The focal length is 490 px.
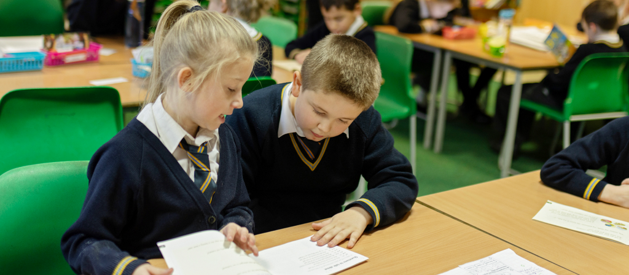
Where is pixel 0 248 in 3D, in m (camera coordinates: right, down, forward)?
(-0.66, 0.23, 1.03)

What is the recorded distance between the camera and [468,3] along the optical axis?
4555 millimetres

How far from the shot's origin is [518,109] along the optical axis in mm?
3137

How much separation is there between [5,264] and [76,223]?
12.8 inches

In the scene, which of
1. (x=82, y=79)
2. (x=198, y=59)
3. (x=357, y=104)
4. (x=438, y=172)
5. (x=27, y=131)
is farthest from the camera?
(x=438, y=172)

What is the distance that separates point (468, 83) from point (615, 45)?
1.54 metres

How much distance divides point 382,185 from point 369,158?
103 mm

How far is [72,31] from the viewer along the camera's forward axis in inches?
123

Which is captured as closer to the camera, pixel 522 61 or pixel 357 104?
pixel 357 104

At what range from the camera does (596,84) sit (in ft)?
9.14

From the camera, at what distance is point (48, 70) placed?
7.14 feet

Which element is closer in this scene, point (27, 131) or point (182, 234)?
point (182, 234)

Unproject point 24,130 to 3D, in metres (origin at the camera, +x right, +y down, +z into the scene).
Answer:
(-0.93, -0.02, 1.58)

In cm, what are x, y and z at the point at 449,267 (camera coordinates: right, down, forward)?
(28, 27, 101)

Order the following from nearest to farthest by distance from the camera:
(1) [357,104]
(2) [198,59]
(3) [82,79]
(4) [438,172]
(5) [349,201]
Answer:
(2) [198,59]
(1) [357,104]
(3) [82,79]
(5) [349,201]
(4) [438,172]

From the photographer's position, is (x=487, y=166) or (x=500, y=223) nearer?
(x=500, y=223)

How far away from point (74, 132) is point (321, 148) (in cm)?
89

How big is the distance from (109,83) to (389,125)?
8.19ft

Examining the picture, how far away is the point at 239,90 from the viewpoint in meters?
0.99

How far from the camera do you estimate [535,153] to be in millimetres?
3584

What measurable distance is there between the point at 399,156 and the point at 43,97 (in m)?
1.15

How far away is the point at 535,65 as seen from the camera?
2.95 meters

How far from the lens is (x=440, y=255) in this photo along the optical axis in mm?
1056
